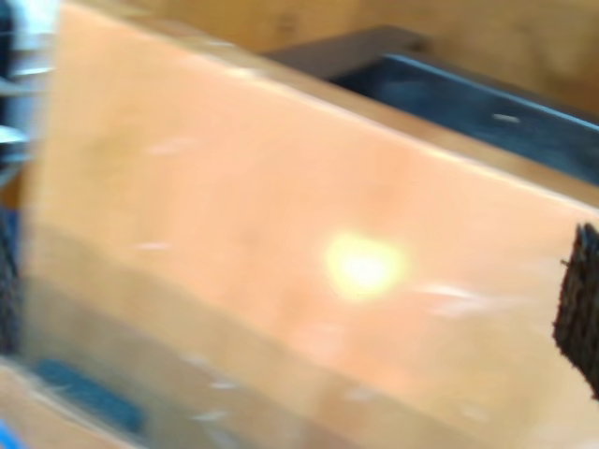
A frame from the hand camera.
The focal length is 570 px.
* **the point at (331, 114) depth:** 30.7 cm
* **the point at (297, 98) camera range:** 31.2 cm
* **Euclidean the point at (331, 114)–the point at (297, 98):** 2.1 cm
